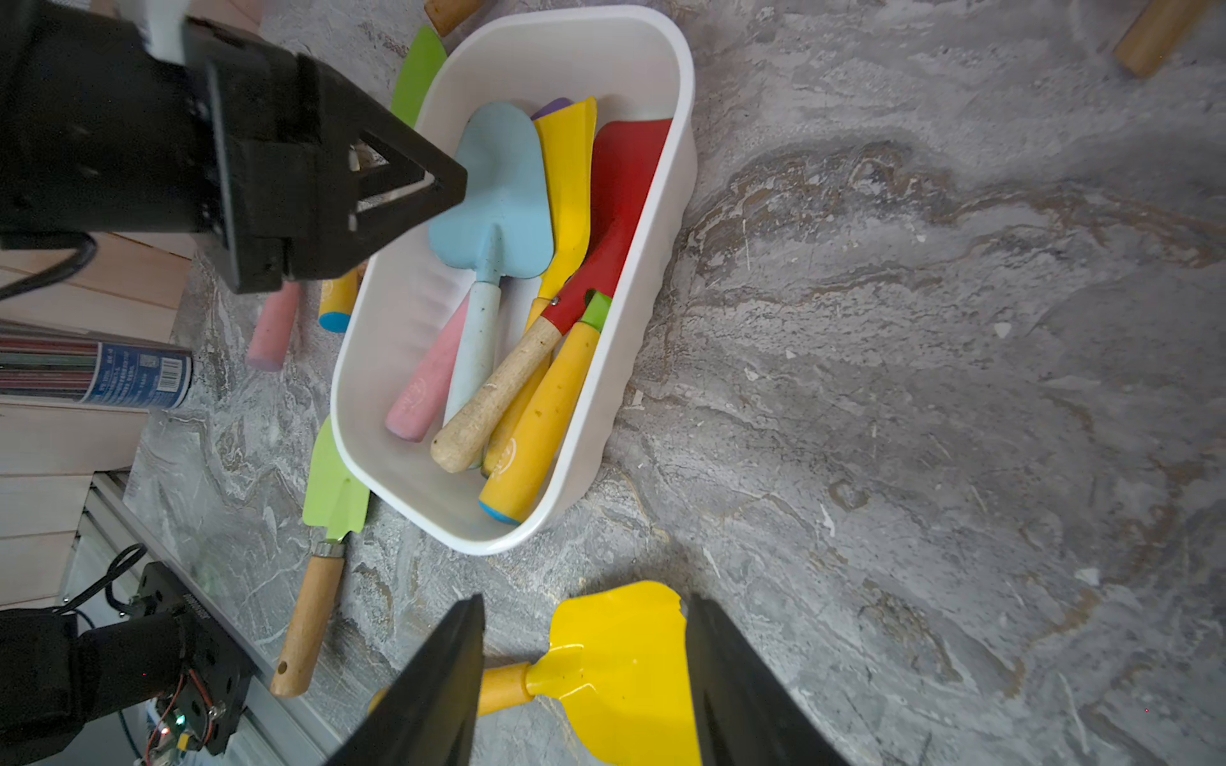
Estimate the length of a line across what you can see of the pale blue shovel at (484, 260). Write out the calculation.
Physical span ≈ 6.5 cm
Edge pixels: (445, 264), (552, 255)
Apparent span = √((552 - 445)² + (264 - 255)²) = 107 px
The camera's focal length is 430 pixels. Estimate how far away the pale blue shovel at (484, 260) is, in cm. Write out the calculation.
Depth = focal length · physical span / apparent span = 430 · 6.5 / 107 = 26.1 cm
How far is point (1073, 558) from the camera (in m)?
0.155
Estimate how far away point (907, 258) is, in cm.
19.0
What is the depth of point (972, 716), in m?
0.161
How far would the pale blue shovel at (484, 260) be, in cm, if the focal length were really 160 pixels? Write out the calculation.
Depth = focal length · physical span / apparent span = 160 · 6.5 / 107 = 9.7 cm
